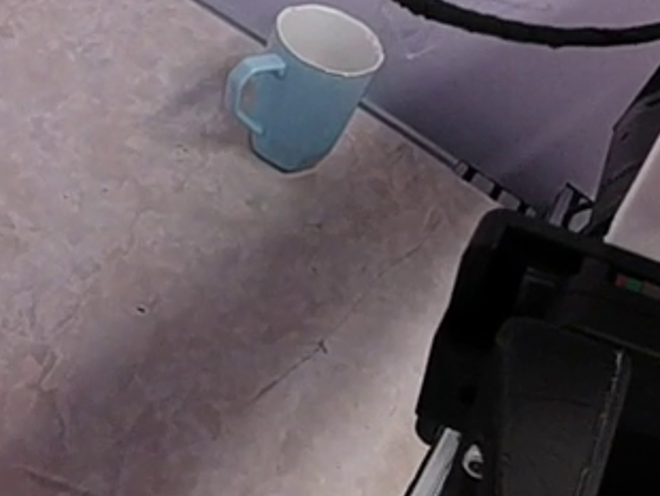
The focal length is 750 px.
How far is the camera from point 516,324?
116mm

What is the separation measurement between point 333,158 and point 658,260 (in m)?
0.494

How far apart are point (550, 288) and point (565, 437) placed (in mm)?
34

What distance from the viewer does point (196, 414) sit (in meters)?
0.434

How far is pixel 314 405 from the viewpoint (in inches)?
18.28

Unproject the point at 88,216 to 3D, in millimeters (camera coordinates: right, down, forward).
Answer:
(-165, -21, 495)

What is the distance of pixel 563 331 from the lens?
0.115m

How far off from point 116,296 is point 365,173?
0.803 feet

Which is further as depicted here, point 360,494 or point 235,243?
point 235,243

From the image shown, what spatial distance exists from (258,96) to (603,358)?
45.4 cm

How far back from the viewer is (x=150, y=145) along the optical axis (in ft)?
1.827

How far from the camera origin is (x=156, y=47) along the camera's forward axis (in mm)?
634

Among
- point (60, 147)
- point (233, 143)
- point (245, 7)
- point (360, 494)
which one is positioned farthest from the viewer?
point (245, 7)

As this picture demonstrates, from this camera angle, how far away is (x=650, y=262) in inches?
5.10

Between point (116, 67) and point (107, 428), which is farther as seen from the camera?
point (116, 67)

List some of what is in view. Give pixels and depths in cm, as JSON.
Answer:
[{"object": "tabletop", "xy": [20, 248], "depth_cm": 46.1}]

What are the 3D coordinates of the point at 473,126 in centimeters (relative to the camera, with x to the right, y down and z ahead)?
(14.1, -11.9, 72.4)

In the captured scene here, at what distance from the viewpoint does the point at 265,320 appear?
1.617 ft
